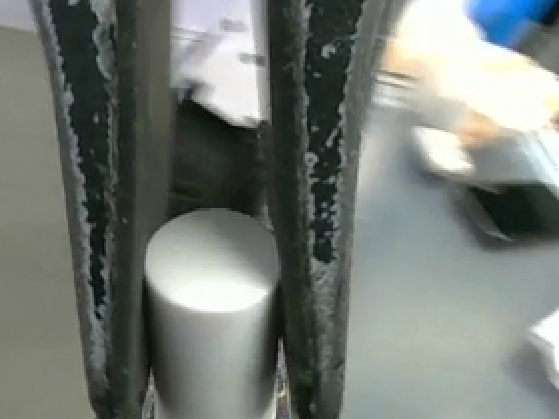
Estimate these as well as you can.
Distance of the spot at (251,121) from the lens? It's about 476 millimeters away.
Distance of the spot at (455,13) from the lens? It's about 947 millimeters away.
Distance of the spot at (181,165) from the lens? It's about 486 millimeters away.
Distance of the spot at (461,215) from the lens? It's about 790 millimeters away.
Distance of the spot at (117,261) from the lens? It's about 79 millimeters away.
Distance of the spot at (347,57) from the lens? It's about 76 millimeters away.
